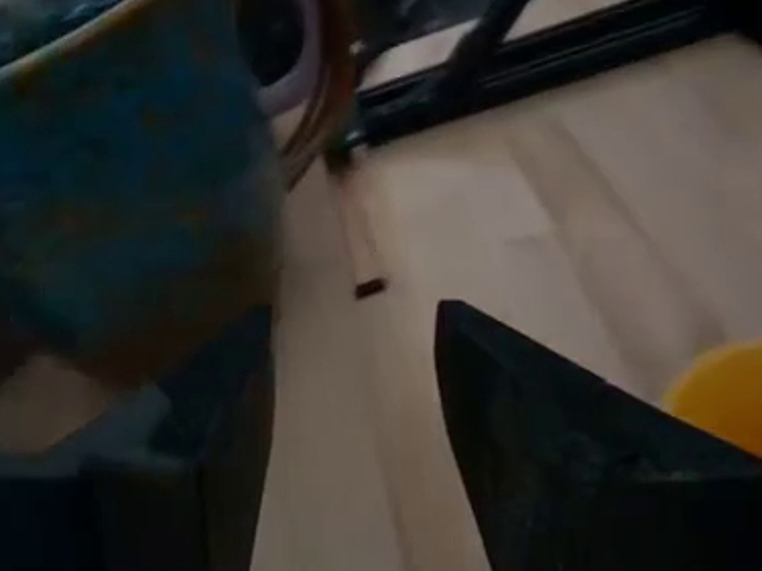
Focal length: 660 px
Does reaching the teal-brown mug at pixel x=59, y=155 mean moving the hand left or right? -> Left.
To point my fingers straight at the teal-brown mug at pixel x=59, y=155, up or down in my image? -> Up.
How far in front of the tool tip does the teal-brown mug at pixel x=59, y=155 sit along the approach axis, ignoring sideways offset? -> ~54 millimeters.
